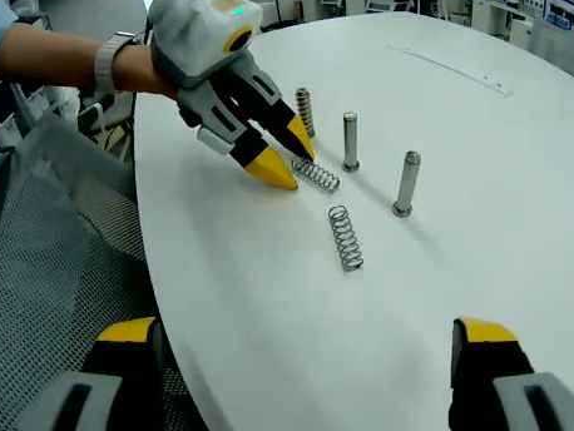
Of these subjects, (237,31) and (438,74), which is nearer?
(237,31)

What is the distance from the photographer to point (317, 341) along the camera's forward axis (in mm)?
159

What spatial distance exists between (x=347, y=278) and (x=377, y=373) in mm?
73

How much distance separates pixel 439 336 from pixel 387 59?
503 millimetres

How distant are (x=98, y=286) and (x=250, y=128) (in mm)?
202

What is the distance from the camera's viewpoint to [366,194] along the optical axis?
23.0cm

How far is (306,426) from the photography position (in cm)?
12.4

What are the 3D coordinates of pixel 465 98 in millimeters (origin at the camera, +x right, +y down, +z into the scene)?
(275, -180, 312)

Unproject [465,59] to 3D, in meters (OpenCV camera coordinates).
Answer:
(0.402, -0.353, 0.421)

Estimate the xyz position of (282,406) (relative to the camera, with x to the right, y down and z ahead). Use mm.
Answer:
(-5, 121, 135)

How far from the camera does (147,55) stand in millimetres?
173

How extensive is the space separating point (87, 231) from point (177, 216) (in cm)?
11.6

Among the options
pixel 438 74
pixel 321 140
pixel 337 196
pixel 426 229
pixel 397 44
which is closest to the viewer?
pixel 426 229

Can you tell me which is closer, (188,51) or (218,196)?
(188,51)

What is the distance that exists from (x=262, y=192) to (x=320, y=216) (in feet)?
0.209

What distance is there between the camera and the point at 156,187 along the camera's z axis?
0.291 metres

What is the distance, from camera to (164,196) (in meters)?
0.277

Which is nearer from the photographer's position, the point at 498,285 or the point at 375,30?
the point at 498,285

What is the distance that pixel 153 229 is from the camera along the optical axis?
0.813 ft

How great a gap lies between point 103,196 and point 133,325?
0.902ft

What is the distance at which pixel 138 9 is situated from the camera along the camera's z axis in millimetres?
2546

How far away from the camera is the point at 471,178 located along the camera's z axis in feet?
0.712

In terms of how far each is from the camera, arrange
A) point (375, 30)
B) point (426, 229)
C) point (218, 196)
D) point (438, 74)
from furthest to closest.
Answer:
point (375, 30) → point (438, 74) → point (218, 196) → point (426, 229)
